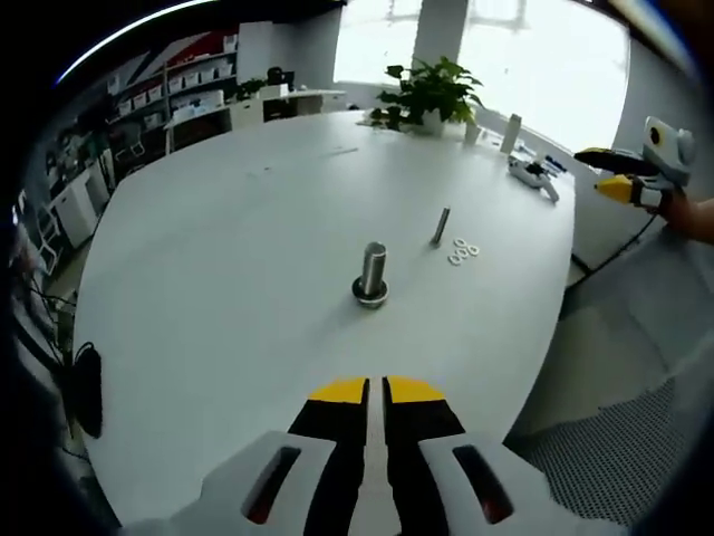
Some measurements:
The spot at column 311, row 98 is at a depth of 256.5 cm.
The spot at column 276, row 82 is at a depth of 231.8 cm.
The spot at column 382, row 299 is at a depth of 23.0 cm.
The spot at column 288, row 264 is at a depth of 26.6 cm.
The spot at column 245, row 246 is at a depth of 27.8 cm.
